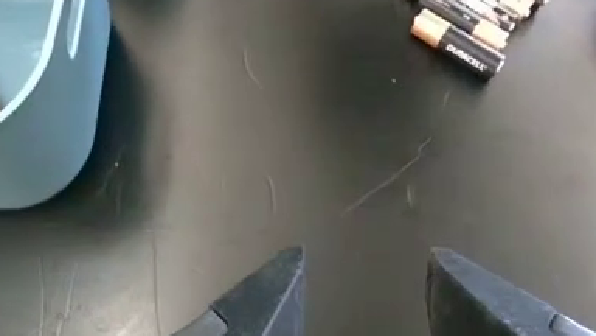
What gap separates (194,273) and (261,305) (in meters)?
0.14

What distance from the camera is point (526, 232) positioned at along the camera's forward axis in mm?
225

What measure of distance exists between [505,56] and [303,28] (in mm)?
108

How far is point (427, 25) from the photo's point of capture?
255 millimetres

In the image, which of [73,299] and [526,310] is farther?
[73,299]

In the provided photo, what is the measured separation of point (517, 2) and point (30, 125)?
9.31 inches

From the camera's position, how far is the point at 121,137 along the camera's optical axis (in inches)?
9.14

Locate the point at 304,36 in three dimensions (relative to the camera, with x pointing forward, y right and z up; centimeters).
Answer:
(26.1, 0.4, 6.7)

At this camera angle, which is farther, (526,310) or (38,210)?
(38,210)

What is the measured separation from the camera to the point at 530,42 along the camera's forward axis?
0.27 m

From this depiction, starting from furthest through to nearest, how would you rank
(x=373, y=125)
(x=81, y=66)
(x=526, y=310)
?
(x=373, y=125) > (x=81, y=66) > (x=526, y=310)

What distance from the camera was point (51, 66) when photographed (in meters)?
0.15

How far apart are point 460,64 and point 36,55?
20.8cm

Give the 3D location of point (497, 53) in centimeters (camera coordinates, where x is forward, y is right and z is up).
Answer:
(25.1, 10.1, 5.7)

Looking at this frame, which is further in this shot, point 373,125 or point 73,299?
point 373,125

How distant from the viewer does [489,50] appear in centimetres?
25.1

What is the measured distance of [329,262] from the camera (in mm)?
214

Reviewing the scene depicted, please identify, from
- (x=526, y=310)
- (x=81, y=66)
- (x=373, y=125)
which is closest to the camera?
(x=526, y=310)

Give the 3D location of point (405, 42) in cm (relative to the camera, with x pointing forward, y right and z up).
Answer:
(26.4, 5.7, 6.5)

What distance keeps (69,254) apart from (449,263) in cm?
17.0

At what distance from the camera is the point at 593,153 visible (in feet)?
0.80

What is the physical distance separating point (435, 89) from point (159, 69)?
5.40 inches

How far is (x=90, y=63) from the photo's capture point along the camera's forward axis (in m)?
0.20
